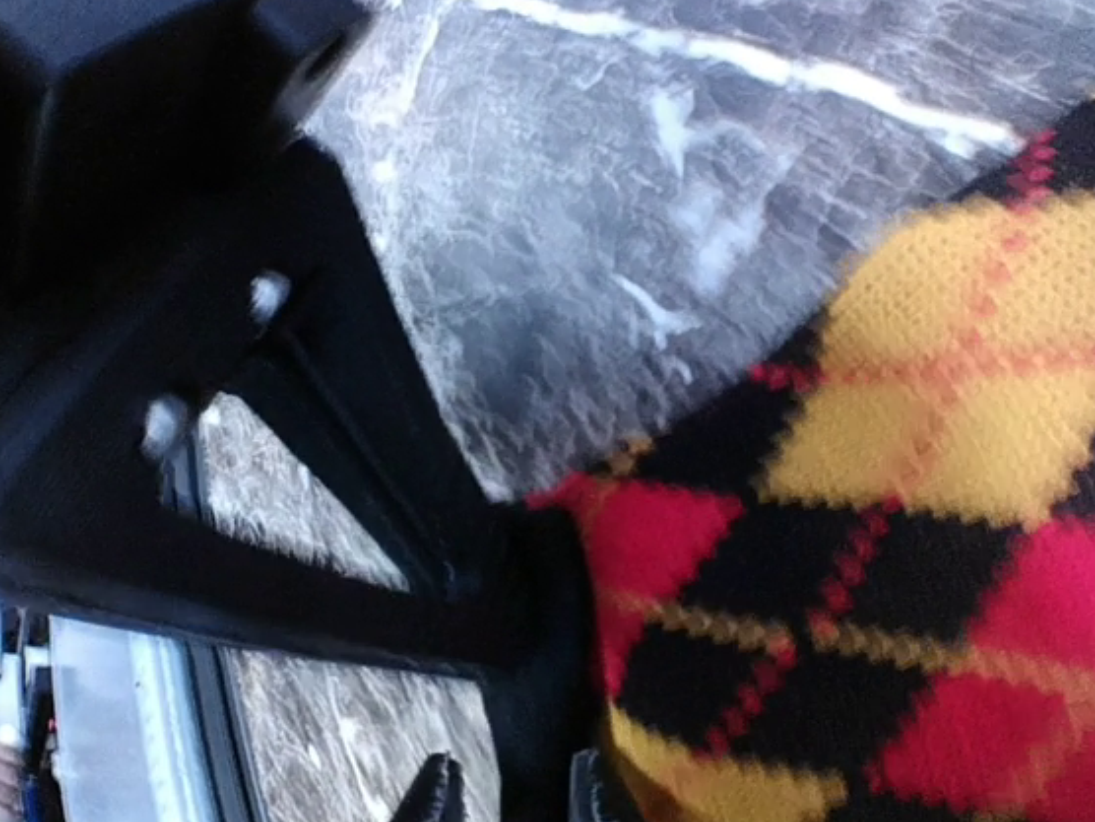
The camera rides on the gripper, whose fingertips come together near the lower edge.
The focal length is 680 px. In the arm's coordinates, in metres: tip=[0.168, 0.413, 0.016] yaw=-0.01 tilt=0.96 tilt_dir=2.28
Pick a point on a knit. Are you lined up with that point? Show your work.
Knit: pixel (877, 576)
Going straight down, the gripper lands at: (540, 777)
Gap right in the image ≈ 0.053 m
Gap up in the image ≈ 0.030 m
Image right, in the arm's axes = (cos(yaw), sin(yaw)) = (cos(-0.01), sin(-0.01)) = (1.000, -0.010)
Image up, in the arm's axes = (-sin(yaw), cos(yaw)) = (0.010, 1.000)
Move = gap right × image right + gap up × image up = 0.053 × (1.000, -0.010) + 0.030 × (0.010, 1.000) = (0.053, 0.029) m
Target = tip + move = (0.168, 0.413) + (0.053, 0.029) = (0.221, 0.442) m
Length of the move = √(0.053² + 0.029²) = 0.060 m
Lined up (within 0.02 m)? 0.060 ≥ 0.02, so no
